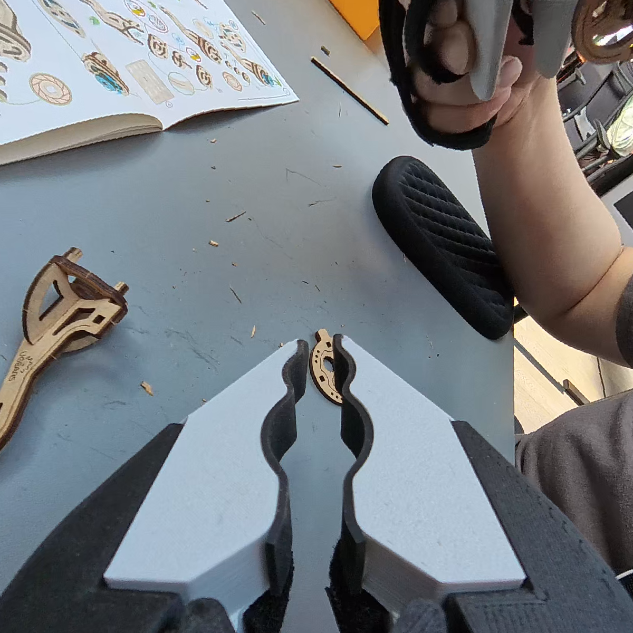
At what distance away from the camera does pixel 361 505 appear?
7.1 cm

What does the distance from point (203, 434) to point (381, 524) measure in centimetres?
4.3

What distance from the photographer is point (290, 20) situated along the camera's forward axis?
0.427m

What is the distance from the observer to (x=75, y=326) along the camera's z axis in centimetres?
14.7

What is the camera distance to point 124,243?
0.653 ft

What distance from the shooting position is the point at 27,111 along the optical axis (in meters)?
0.187

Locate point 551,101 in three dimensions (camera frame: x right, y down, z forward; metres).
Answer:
(0.163, -0.144, 0.320)

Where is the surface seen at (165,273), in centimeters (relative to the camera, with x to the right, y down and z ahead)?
(-7.0, -1.7, 20.5)

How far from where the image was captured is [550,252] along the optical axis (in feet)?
1.189

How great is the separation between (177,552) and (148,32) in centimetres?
29.6

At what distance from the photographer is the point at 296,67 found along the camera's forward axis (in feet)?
1.285

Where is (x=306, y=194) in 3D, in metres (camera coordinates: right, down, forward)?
(-0.007, -0.080, 0.313)

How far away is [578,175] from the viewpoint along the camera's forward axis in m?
0.353

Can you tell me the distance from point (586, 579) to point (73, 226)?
0.207 m

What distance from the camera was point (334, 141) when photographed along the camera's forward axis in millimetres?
375

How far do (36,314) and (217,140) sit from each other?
0.559ft
